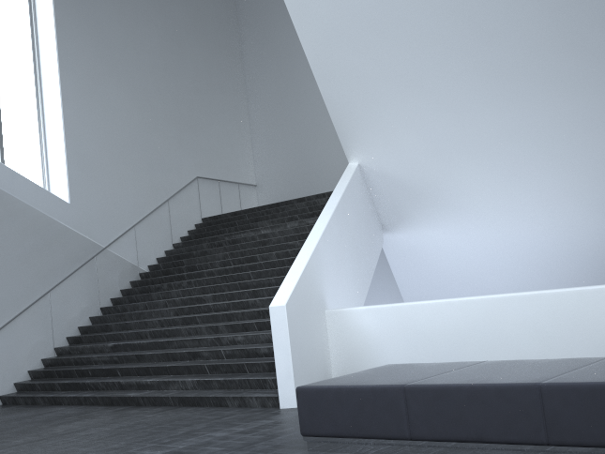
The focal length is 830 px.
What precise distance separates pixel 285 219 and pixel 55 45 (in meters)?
6.17

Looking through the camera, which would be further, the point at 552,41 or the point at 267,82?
the point at 267,82

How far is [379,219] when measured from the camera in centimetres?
1733

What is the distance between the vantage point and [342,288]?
13394 mm

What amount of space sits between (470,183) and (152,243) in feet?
26.8

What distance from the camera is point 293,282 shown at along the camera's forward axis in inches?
432

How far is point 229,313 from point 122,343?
216 cm

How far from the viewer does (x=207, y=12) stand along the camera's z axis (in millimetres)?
23562

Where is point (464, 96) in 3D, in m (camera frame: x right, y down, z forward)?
(2.51, -2.03, 12.90)

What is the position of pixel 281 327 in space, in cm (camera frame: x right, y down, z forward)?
(-26, 125, 1036)

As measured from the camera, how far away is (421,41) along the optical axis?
40.5 ft

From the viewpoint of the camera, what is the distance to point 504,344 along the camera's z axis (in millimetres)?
10330

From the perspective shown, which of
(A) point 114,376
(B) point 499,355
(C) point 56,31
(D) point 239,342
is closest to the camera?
(B) point 499,355

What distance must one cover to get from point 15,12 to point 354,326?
1042 centimetres

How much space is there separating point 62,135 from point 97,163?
3.74ft

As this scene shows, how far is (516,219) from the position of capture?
14981 mm

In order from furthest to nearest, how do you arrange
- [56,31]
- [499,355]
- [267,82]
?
[267,82] > [56,31] > [499,355]

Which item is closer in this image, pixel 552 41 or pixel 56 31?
pixel 552 41

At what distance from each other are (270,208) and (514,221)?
6.90 meters

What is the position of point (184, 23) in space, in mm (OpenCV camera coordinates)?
(-3200, -5499, 22265)

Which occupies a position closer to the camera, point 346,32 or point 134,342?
point 346,32

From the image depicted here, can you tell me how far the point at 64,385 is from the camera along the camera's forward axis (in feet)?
46.0

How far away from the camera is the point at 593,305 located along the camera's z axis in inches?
378
